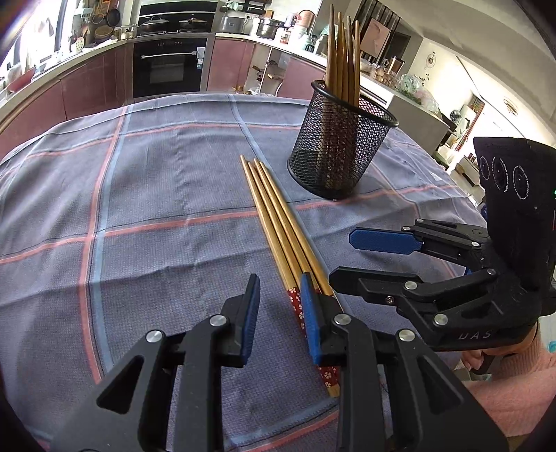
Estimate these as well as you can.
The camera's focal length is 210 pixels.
### Taking depth into account, what's the distance between pixel (139, 142) and pixel (211, 282)? In cm, please.
Taking depth into account, pixel (139, 142) and pixel (211, 282) are 18.4 cm apart.

### ok so pixel (186, 139) and pixel (435, 91), which one is further away from the camera in this shot
Of pixel (186, 139) and pixel (435, 91), the one farther from the camera is pixel (435, 91).

### Tell me the distance from the camera to pixel (361, 117). In cm, please.
Pixel (361, 117) lies at roughly 14.6 cm from the camera.

